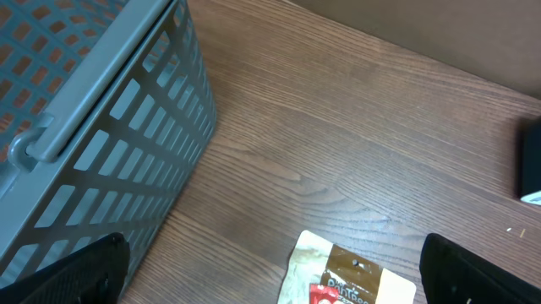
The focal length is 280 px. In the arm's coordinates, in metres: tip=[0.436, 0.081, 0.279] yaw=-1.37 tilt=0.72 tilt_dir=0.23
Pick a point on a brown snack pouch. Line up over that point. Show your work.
Brown snack pouch: pixel (324, 265)
Spot straight below the gripper: (274, 233)
Offset right in the picture: about 0.063 m
Offset up in the picture: about -0.038 m
Picture right, in the arm's axes = (cos(yaw), sin(yaw)) = (cos(-1.37), sin(-1.37)) = (0.199, -0.980)
Picture up, in the arm's axes = (-sin(yaw), cos(yaw)) = (0.980, 0.199)
Move = offset right * picture right + offset up * picture up = 0.063 * (0.199, -0.980) + (-0.038) * (0.980, 0.199) = (-0.025, -0.069) m
Goal = tip + move = (0.436, 0.081) + (-0.025, -0.069) = (0.411, 0.012) m
Distance to move = sqrt((-0.025)^2 + (-0.069)^2) = 0.073 m
Lined up already (within 0.02 m)? 0.073 >= 0.02, so no
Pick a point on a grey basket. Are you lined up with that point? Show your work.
Grey basket: pixel (104, 156)
Spot straight below the gripper: (274, 233)
Offset right in the picture: about -0.114 m
Offset up in the picture: about 0.052 m
Picture right, in the arm's axes = (cos(yaw), sin(yaw)) = (cos(-1.37), sin(-1.37)) = (0.199, -0.980)
Picture up, in the arm's axes = (-sin(yaw), cos(yaw)) = (0.980, 0.199)
Move = offset right * picture right + offset up * picture up = -0.114 * (0.199, -0.980) + 0.052 * (0.980, 0.199) = (0.028, 0.122) m
Goal = tip + move = (0.436, 0.081) + (0.028, 0.122) = (0.464, 0.203) m
Distance to move = sqrt(0.028^2 + 0.122^2) = 0.125 m
Lined up (within 0.02 m)? 0.125 >= 0.02, so no
